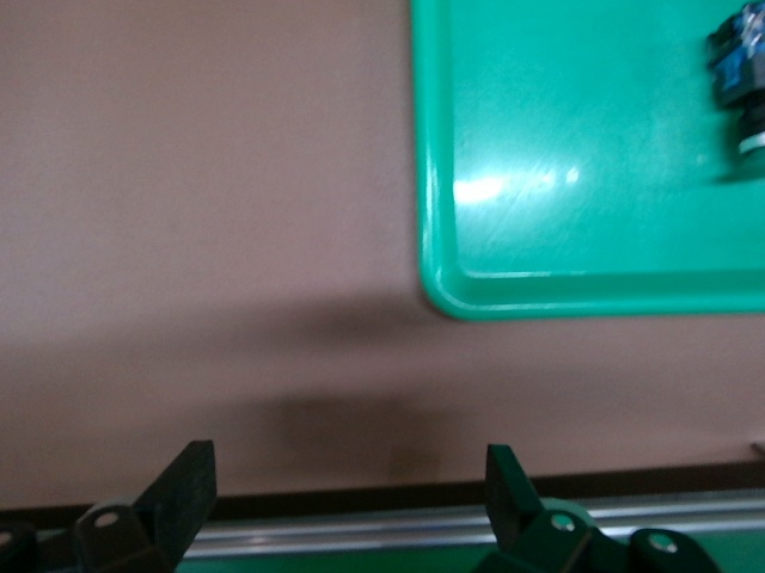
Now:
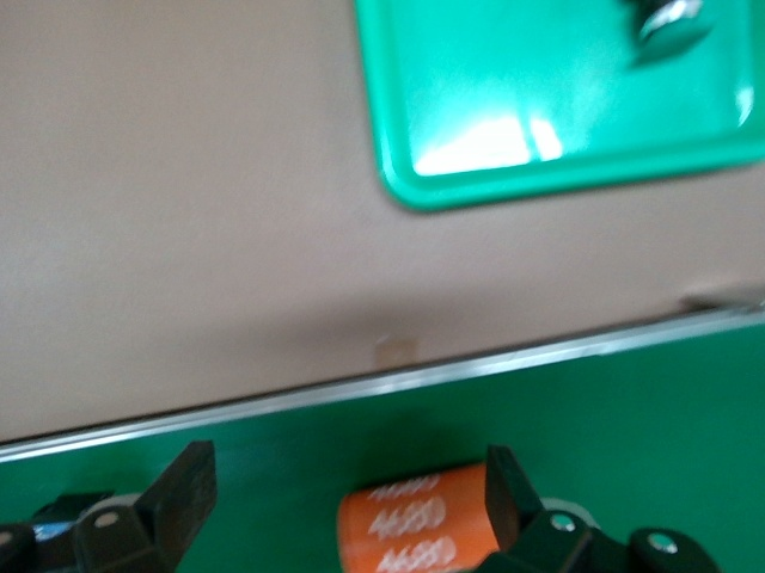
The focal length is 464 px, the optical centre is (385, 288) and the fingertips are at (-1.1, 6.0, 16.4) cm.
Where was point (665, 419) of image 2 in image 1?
out of view
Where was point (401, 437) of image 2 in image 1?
out of view
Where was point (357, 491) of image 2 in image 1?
out of view
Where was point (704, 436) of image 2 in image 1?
out of view
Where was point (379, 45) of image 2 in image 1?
[435, 130]
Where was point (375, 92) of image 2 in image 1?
[426, 183]
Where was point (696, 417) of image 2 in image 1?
out of view
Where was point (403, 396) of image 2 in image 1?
[424, 556]
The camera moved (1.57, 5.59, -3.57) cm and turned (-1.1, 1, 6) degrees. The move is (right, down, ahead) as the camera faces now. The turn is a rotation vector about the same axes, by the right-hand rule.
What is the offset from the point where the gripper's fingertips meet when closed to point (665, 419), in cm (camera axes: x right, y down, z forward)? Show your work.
Same point in image 1: out of view, so can't triangulate
Estimated depth ≈ 23.5 cm
Right of the camera = (x - centre x) × depth / focal length = (665 - 385) × 23.5 / 464 = 14.2 cm
Down from the camera = (y - centre y) × depth / focal length = (419 - 288) × 23.5 / 464 = 6.6 cm
From the fingertips = (right, down, depth) - fingertips = (14.2, 6.6, 23.5) - (-1.1, 6.0, 16.4) = (15.3, 0.6, 7.1) cm
Between the fingers? no
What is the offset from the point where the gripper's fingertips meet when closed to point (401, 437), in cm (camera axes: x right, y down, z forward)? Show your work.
Same point in image 1: out of view, so can't triangulate
Estimated depth ≈ 24.4 cm
Right of the camera = (x - centre x) × depth / focal length = (401 - 385) × 24.4 / 464 = 0.8 cm
Down from the camera = (y - centre y) × depth / focal length = (437 - 288) × 24.4 / 464 = 7.8 cm
From the fingertips = (right, down, depth) - fingertips = (0.8, 7.8, 24.4) - (-1.1, 6.0, 16.4) = (1.9, 1.8, 8.0) cm
Between the fingers? no
